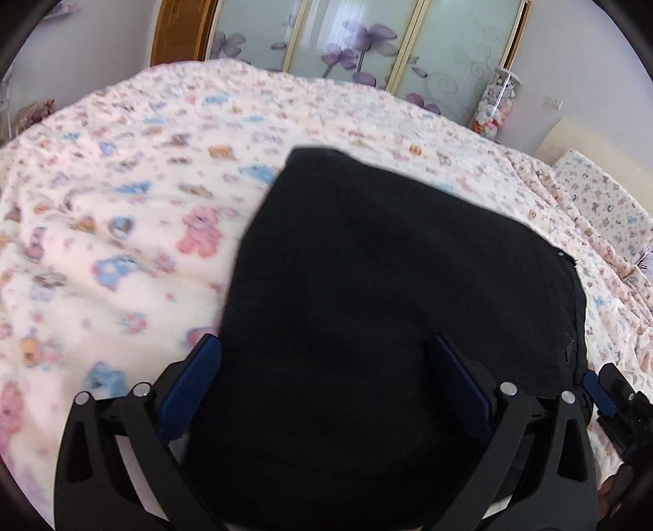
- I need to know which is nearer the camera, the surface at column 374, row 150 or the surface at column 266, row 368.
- The surface at column 266, row 368.
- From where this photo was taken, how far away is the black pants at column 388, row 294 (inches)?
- 4.6 inches or so.
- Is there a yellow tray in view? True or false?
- False
